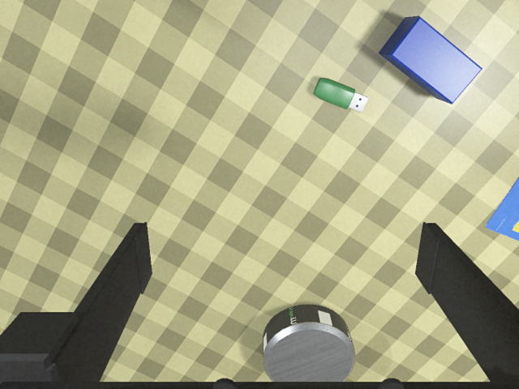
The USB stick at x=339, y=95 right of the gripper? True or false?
True.
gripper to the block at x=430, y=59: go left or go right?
right
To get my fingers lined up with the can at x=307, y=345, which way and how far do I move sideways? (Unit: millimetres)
right by 33
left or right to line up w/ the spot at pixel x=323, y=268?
right
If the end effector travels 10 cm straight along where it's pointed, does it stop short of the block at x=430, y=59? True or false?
True.
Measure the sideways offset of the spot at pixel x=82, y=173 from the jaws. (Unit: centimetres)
left by 15.7
